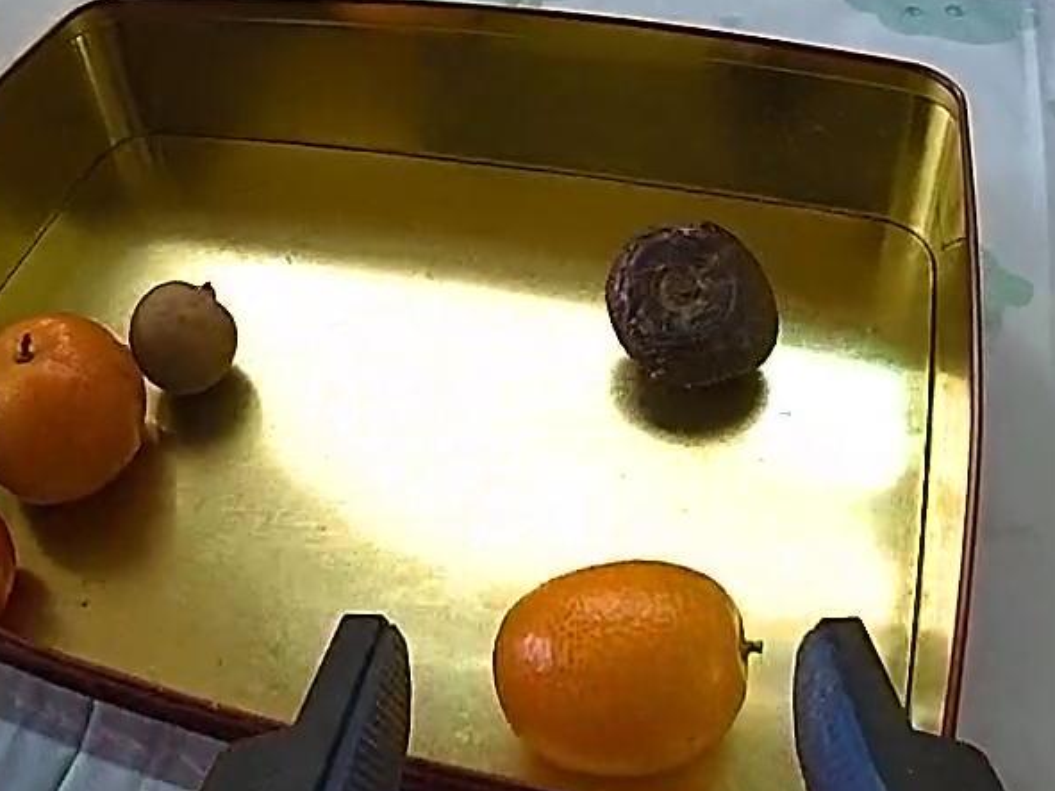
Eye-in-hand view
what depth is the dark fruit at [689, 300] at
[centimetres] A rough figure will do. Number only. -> 23
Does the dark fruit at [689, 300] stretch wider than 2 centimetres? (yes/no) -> yes
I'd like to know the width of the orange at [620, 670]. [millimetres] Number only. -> 40
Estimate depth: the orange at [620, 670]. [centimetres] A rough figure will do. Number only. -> 16
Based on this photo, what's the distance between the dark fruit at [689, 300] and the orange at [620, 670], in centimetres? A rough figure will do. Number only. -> 9
